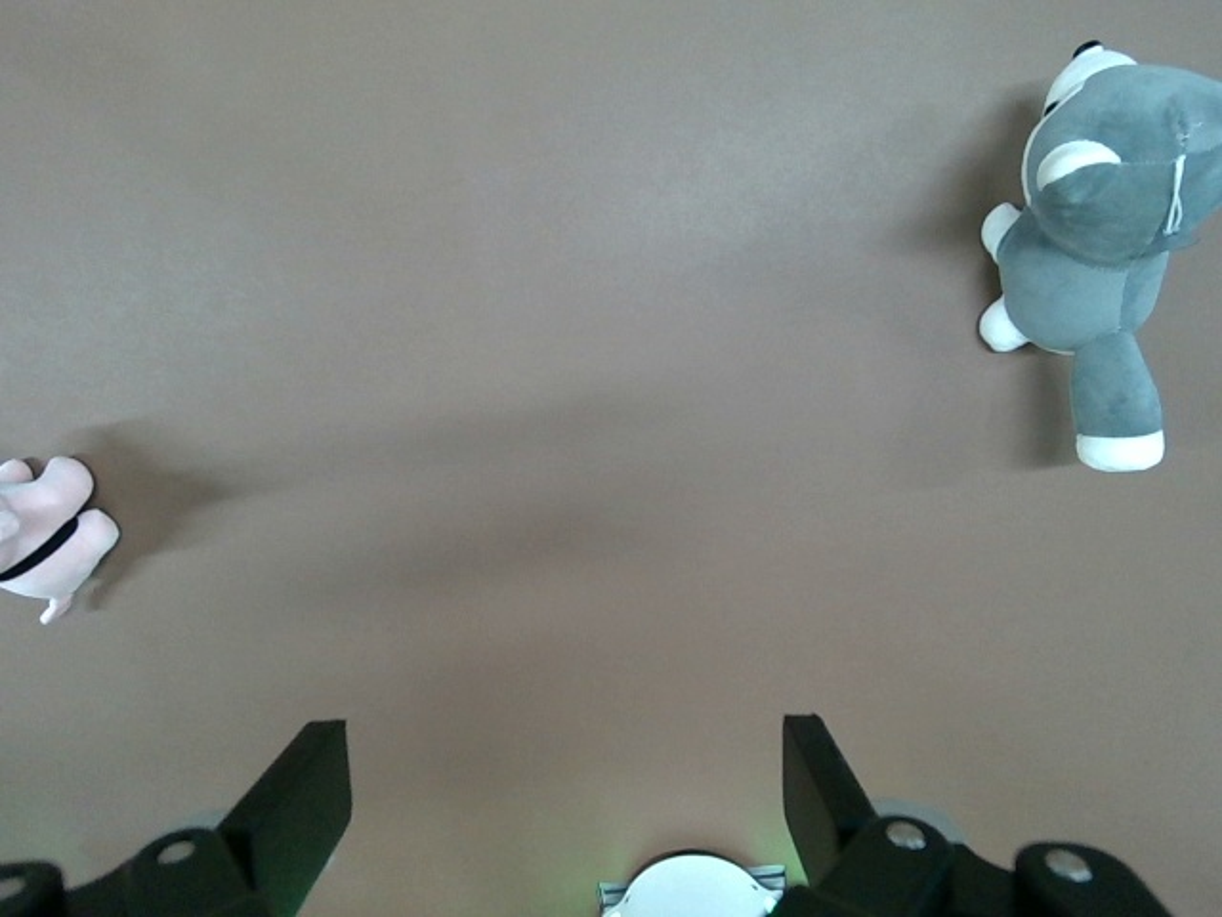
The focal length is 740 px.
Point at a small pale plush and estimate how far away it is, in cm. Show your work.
Location: (52, 543)
Opposite edges: (60, 457), (60, 616)
Apparent size = 616 - 457 = 159 px
Real size ~ 14.3 cm
Distance from the camera = focal length * real size / apparent size = 740 * 14.3 / 159 = 66.6 cm
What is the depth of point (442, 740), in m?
0.696
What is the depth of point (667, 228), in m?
0.580
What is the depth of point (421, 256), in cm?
59.3
